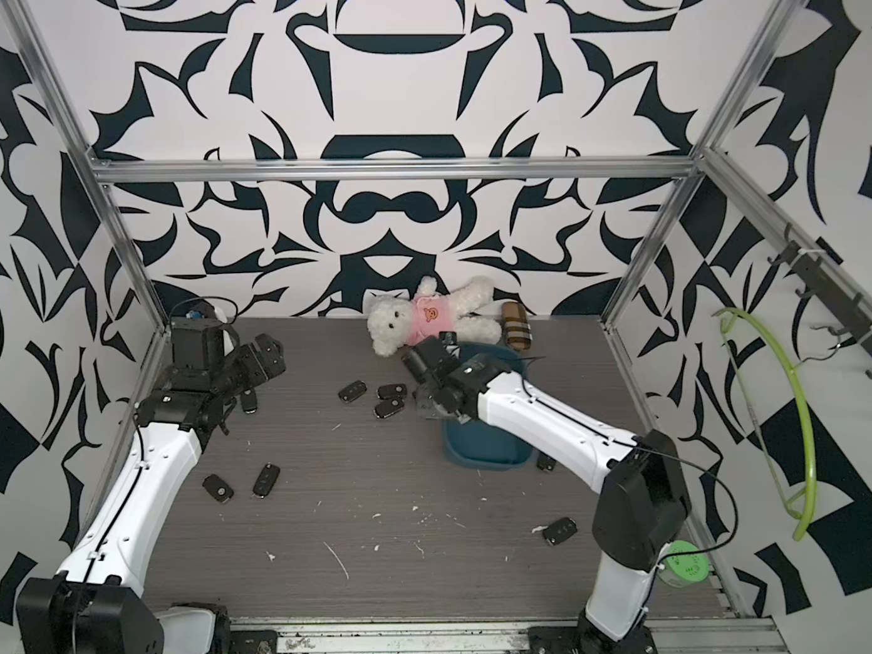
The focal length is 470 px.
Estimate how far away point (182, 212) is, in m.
1.023
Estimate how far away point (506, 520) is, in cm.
89.8
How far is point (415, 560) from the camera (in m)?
0.849
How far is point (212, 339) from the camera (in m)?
0.604
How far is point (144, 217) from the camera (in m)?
1.031
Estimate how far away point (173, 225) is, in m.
1.050
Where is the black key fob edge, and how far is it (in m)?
(384, 392), 1.065 m
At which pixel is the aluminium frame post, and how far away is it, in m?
(127, 243), 1.056 m
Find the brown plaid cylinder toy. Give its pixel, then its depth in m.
(518, 331), 1.164 m
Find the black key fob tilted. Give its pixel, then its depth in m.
(351, 391), 1.062 m
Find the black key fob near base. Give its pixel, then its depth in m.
(557, 534), 0.866 m
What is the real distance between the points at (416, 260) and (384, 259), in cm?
7.7
